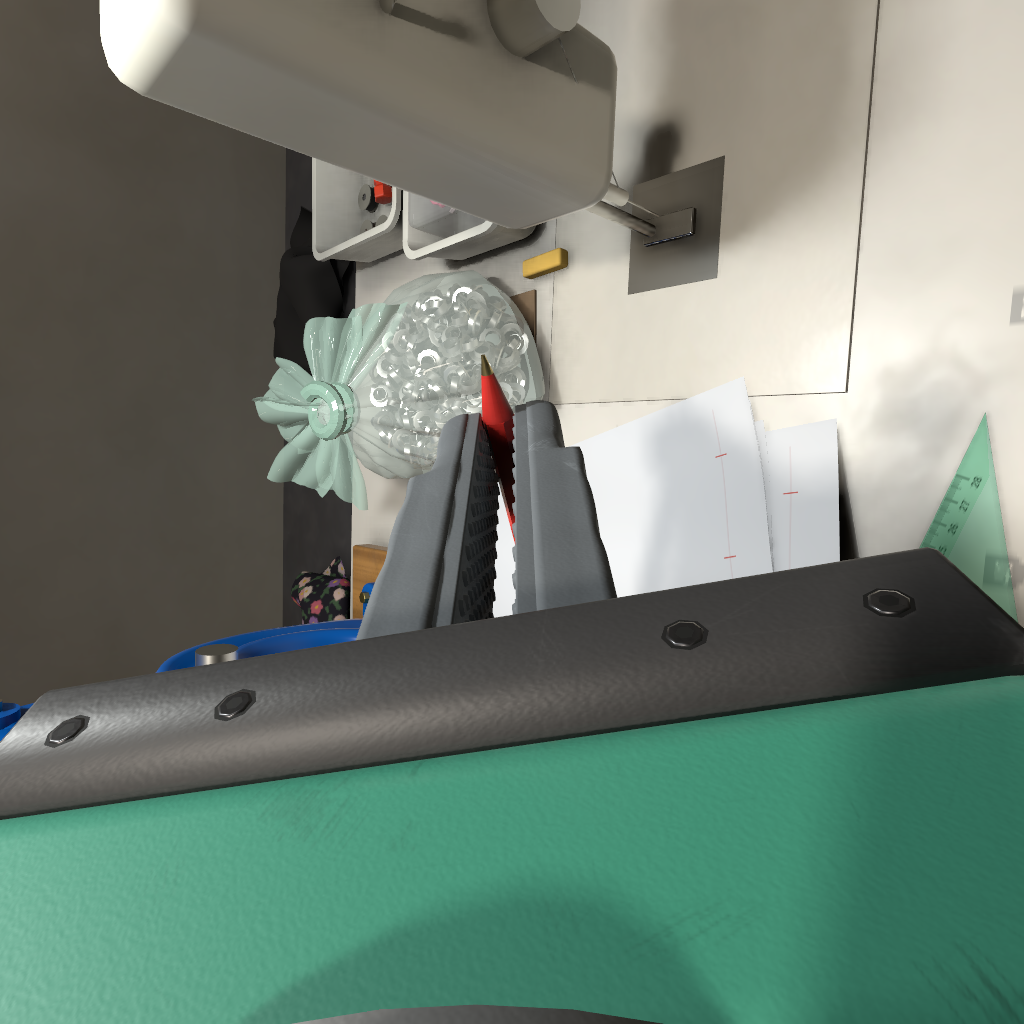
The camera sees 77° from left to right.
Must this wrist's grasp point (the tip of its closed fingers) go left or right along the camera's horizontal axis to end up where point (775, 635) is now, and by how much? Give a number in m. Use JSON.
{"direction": "right", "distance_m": 0.028}

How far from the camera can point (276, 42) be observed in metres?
0.173

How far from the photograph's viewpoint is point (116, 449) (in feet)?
3.301

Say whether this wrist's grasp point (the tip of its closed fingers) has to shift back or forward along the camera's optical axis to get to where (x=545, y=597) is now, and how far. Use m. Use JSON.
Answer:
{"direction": "back", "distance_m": 0.089}

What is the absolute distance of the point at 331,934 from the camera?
4.7 cm

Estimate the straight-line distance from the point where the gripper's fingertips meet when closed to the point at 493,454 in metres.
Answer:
0.006

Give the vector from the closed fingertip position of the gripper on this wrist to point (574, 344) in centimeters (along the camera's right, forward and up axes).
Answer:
(4.1, 21.8, 8.6)

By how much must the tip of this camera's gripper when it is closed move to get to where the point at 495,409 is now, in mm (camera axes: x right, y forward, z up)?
(-3, -14, 9)

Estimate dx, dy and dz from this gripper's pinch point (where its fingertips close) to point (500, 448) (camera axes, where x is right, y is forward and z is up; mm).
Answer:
(-2, -7, -1)

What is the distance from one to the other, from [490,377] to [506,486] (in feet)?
0.110

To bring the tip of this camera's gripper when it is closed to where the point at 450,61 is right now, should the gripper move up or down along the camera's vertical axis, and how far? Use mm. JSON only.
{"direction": "up", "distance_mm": 125}

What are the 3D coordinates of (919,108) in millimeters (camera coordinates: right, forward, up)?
(166, 264, 165)

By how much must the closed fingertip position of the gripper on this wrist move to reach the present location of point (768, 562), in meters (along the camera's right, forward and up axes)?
(0.120, 0.115, -0.042)

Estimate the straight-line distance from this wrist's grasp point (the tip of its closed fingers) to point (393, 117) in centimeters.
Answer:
11.4

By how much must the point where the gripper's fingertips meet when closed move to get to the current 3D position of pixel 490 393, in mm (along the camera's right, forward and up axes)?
(-4, -16, 12)

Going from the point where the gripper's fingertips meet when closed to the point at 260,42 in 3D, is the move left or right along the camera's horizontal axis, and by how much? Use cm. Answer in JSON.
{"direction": "left", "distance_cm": 6.5}

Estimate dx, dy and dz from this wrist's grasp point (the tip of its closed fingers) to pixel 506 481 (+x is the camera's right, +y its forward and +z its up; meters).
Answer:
(0.000, 0.000, -0.010)

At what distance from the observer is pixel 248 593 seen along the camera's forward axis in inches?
45.96
